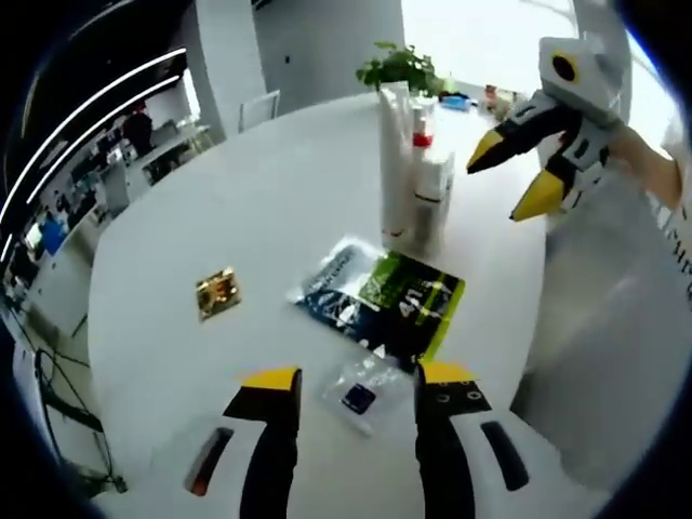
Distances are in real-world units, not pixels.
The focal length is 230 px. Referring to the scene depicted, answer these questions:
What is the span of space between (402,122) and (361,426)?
0.256m

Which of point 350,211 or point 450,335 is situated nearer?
point 450,335

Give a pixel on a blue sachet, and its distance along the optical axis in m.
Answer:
[333,284], 0.249 m

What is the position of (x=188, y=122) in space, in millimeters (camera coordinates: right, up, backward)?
(-2843, 2382, -2719)

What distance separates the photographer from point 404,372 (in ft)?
0.589

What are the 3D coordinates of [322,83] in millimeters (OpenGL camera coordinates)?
(-361, 2221, -2276)

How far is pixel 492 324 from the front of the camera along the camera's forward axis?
196 mm

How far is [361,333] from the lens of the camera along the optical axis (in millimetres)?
208

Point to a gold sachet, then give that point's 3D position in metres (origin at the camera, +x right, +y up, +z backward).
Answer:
(217, 291), at (-0.172, -0.042, -0.259)

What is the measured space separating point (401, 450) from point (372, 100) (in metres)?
1.448

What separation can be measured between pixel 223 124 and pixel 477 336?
2907mm

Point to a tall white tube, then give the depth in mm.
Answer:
(395,162), 185 mm

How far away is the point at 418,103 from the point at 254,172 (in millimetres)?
435

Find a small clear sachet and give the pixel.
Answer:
(362, 390)

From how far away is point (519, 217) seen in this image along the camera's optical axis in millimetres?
129

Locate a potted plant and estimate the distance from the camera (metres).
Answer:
[400,67], 0.680 metres

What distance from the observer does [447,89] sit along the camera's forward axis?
3.476 feet

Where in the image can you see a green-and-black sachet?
[416, 305]

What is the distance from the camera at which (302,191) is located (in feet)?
1.301

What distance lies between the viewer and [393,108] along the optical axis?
148mm

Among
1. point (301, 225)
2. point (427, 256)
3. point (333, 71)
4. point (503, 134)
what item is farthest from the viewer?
point (333, 71)

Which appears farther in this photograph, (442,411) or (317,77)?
(317,77)

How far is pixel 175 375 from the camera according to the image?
18.0 cm
